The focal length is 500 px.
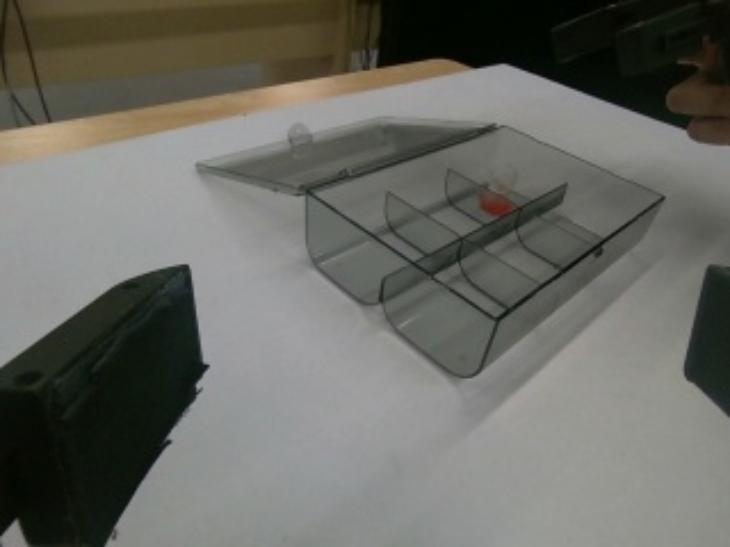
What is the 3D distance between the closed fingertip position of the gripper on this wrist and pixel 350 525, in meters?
0.105

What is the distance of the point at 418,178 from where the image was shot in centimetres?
31.9

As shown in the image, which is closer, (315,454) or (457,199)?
(315,454)

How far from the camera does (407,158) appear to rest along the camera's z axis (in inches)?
11.83

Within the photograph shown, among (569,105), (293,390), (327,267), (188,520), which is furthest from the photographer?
(569,105)

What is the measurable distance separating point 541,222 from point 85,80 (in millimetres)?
1444

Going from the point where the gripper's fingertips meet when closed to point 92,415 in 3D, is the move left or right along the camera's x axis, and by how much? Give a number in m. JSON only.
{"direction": "left", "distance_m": 0.050}

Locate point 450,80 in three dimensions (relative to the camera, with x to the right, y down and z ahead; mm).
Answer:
(101, -225, 574)

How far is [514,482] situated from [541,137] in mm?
367

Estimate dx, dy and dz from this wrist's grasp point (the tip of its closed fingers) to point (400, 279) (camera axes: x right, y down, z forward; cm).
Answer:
(0.1, 0.1, 11.4)

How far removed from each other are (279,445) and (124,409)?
13.0 centimetres

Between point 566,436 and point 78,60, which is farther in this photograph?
point 78,60

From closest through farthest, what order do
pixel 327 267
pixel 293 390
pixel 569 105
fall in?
pixel 293 390
pixel 327 267
pixel 569 105

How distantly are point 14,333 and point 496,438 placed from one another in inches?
8.35

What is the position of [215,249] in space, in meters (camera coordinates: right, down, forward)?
(-0.084, -0.013, 0.283)

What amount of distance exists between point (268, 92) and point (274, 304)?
1.196 ft

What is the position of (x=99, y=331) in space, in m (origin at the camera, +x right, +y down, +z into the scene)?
(-0.035, 0.008, 0.068)

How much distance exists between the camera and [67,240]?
0.910ft

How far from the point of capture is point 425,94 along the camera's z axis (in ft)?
1.737

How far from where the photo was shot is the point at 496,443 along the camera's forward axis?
20.0cm

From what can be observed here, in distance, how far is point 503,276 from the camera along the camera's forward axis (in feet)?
0.938

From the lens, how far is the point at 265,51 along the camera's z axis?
166.7 centimetres

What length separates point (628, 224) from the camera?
0.261 meters

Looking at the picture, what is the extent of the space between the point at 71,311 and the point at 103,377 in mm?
199

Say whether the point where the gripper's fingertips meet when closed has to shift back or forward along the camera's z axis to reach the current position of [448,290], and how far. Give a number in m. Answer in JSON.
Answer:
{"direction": "forward", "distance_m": 0.092}

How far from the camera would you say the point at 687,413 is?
8.65 inches
